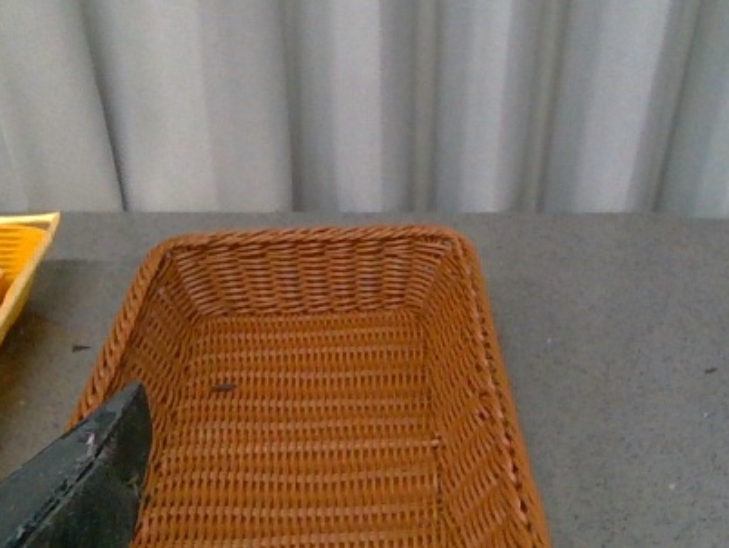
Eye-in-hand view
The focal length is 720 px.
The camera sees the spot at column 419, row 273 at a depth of 561 mm.
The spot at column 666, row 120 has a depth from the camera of 691 mm.
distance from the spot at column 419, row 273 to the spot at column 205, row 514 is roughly 242 mm
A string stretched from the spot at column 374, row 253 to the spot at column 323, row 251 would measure 39 mm.
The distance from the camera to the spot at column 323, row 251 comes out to 557 mm.
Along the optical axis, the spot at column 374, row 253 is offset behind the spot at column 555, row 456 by 105 mm.
